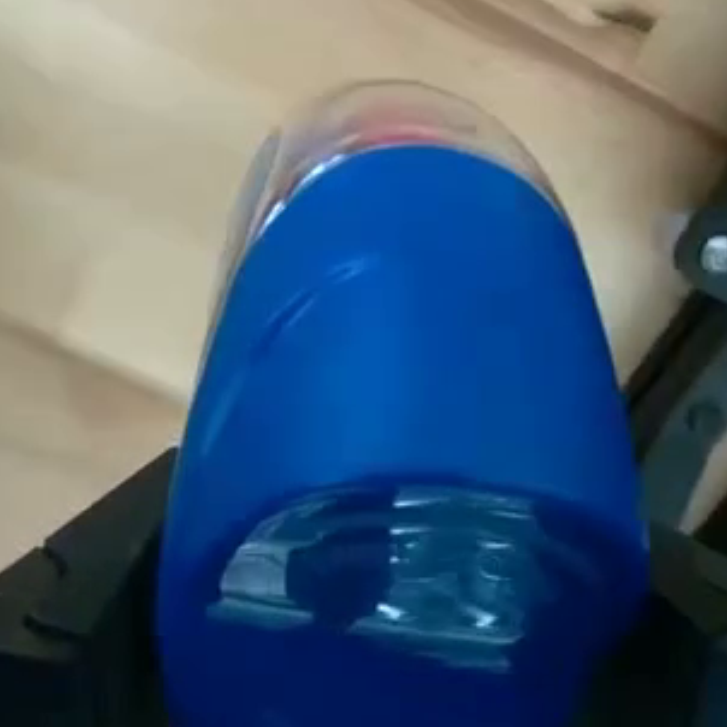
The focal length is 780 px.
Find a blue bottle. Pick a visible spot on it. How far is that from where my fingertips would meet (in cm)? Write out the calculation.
Where the fingertips would meet: pixel (355, 476), depth ≈ 10.9 cm
Blue bottle: pixel (405, 545), depth ≈ 5.8 cm
Ahead = object depth - fingertip depth = 5.8 - 10.9 = -5.1 cm
Right of the fingertips ≈ -0.1 cm
Down from the fingertips ≈ -0.4 cm
Distance = sqrt(ahead^2 + right^2 + down^2) = sqrt((-5.1)^2 + (-0.1)^2 + (-0.4)^2) = 5.1 cm
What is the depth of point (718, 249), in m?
0.191
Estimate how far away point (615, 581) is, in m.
0.061
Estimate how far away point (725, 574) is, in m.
0.069
